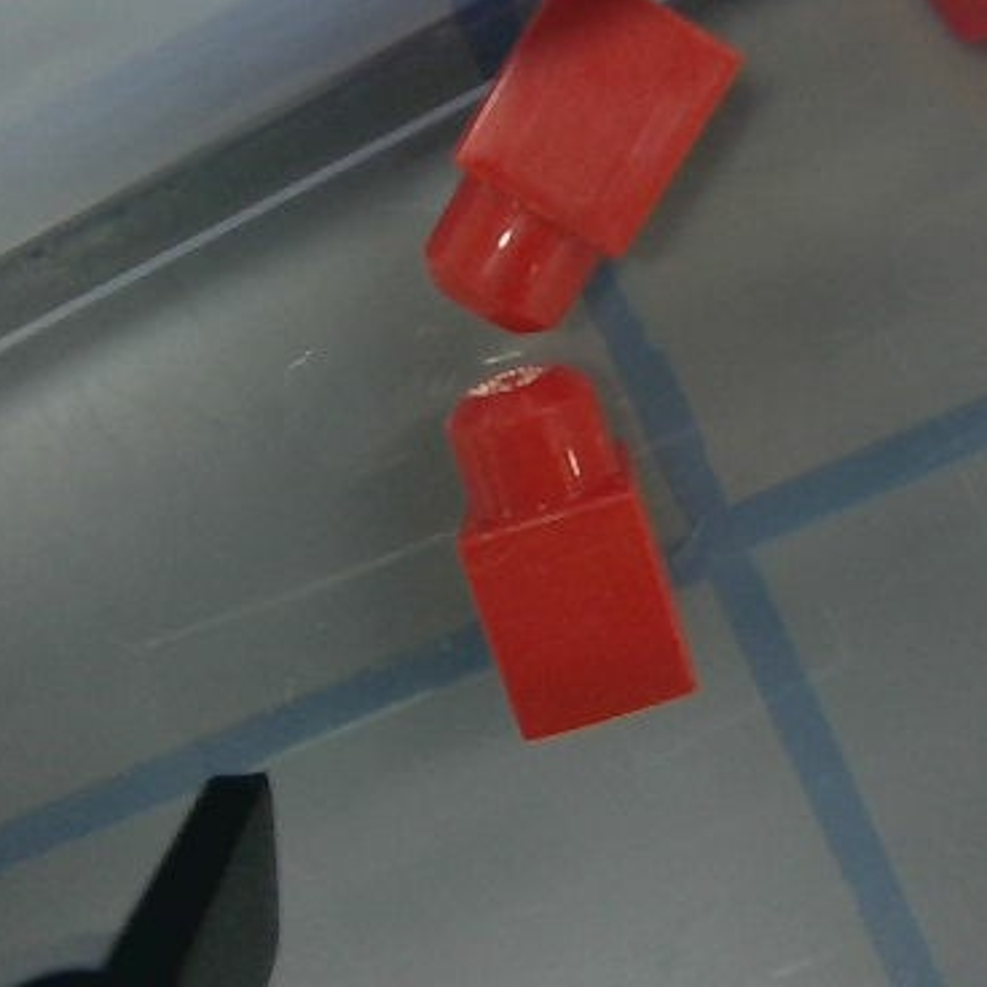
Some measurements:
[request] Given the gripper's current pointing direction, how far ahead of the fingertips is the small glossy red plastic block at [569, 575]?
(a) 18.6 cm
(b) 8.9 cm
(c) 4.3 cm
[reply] c
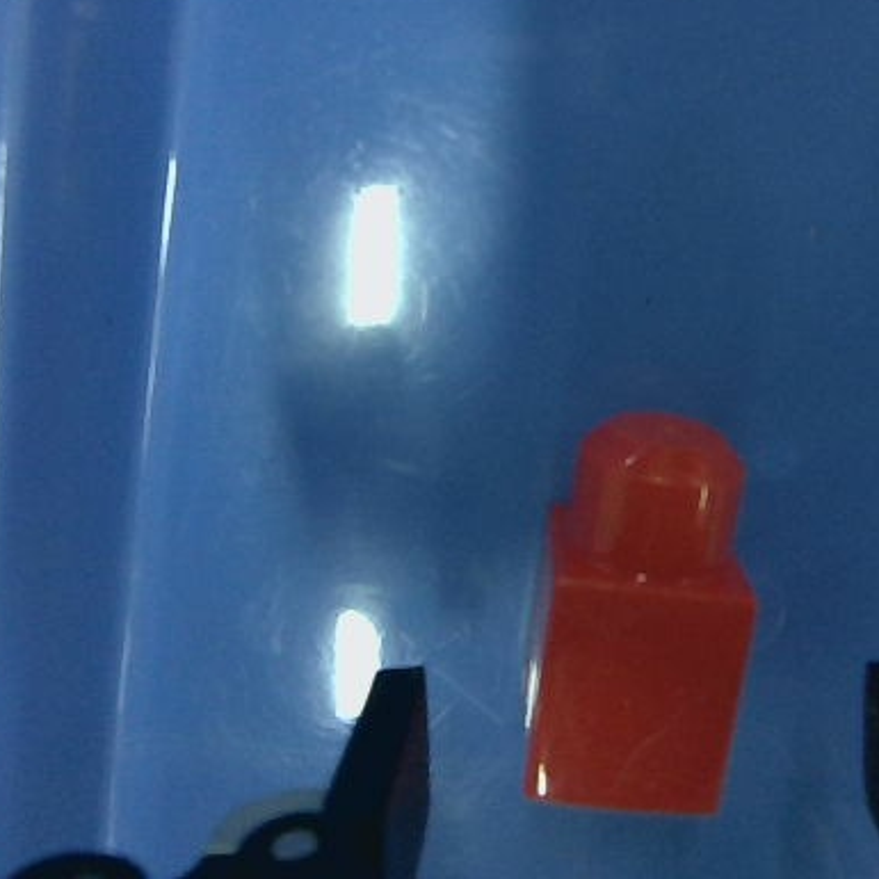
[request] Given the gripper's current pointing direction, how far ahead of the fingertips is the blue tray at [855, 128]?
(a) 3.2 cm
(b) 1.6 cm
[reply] a
